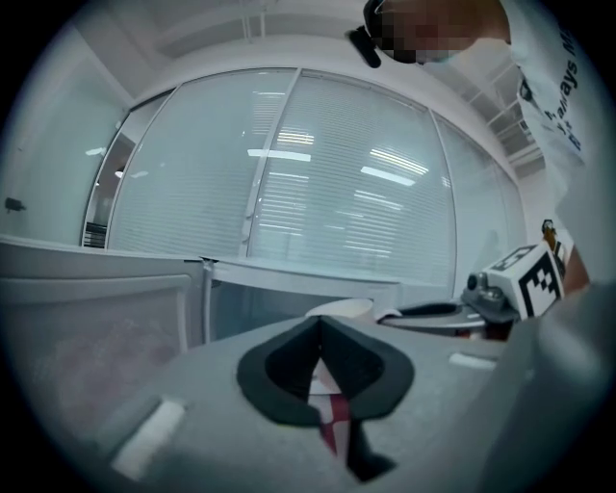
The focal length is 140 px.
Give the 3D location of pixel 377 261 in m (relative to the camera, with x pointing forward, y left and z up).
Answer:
(0.629, -0.302, -0.071)

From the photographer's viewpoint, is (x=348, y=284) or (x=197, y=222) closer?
(x=348, y=284)

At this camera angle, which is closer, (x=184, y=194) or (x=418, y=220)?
(x=184, y=194)

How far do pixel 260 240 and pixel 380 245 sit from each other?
1.760 feet

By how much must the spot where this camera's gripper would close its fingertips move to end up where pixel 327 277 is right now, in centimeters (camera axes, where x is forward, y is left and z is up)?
(12.3, -1.8, 0.1)

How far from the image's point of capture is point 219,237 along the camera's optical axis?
56.1 cm

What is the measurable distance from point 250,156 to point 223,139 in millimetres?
226

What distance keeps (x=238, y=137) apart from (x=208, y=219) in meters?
0.46

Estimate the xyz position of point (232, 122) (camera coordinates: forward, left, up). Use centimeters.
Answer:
(61.7, 45.1, 70.2)

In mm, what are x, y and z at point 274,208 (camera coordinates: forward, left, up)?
(603, 159, 162)

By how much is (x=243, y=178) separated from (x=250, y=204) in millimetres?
142

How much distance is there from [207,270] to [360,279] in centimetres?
26.1

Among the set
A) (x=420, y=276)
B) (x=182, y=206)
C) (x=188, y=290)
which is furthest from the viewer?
(x=420, y=276)

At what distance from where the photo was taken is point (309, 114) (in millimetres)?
670

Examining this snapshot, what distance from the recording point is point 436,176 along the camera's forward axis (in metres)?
0.72

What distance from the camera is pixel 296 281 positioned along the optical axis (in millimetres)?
230

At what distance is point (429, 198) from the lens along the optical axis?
0.70 m

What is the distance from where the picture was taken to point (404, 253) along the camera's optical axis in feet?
2.12

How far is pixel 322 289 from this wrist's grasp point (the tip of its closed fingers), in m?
0.12

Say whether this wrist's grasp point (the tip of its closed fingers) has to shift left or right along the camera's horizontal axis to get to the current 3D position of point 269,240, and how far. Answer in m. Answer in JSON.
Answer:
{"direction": "left", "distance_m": 0.186}

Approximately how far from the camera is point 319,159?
2.120ft

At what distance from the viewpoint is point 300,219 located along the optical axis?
0.61 metres

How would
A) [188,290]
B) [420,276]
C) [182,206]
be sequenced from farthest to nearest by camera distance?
[420,276] > [182,206] > [188,290]

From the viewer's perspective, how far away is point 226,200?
0.58 m

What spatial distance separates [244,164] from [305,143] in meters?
0.32

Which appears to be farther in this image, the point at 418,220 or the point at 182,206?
the point at 418,220

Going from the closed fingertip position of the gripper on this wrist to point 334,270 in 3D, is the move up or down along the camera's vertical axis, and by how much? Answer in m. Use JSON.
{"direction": "down", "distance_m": 0.049}
